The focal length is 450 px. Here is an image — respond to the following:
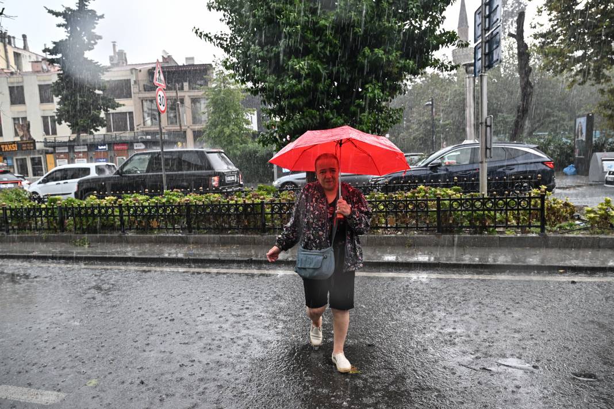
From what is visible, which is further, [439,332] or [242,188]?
[242,188]

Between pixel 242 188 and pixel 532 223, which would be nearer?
pixel 532 223

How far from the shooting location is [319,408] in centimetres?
305

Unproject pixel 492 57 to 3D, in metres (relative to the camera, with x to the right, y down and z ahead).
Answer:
(3.77, -2.98, 9.16)

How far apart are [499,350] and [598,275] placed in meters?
2.93

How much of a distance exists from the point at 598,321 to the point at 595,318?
3.0 inches

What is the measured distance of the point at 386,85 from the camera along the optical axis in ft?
31.7

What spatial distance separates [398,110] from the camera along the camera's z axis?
1053 centimetres

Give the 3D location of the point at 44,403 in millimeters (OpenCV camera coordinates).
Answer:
(-1867, 1417, 3207)

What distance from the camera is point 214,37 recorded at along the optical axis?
35.1 feet

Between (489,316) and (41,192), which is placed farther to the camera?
(41,192)

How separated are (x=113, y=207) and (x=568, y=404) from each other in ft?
28.7

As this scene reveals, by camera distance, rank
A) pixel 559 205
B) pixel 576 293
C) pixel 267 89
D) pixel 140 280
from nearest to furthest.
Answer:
pixel 576 293
pixel 140 280
pixel 559 205
pixel 267 89

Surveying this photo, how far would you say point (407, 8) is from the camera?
9328 mm

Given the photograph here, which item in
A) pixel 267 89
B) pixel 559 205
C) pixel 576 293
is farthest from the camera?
pixel 267 89

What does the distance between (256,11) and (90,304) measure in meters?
6.38

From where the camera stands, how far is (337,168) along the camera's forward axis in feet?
11.6

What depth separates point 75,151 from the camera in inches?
1789

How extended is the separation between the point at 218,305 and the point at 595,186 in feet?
52.7

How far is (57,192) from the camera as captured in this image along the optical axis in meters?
18.1

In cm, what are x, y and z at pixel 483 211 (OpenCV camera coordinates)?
(304, 11, 777)

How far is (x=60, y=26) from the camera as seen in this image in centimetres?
3791

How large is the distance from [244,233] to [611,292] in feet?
19.9
